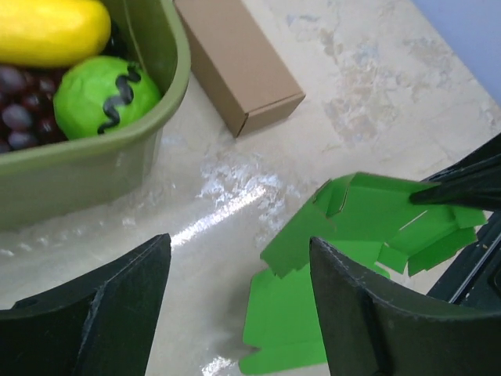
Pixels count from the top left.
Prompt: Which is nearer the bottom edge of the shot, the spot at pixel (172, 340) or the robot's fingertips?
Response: The spot at pixel (172, 340) is closer to the bottom edge than the robot's fingertips.

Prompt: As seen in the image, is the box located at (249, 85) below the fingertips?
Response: No.

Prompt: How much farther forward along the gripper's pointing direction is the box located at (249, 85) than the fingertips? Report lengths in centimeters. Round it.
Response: The box located at (249, 85): 25 cm.

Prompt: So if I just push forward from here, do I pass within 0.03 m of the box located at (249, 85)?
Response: No

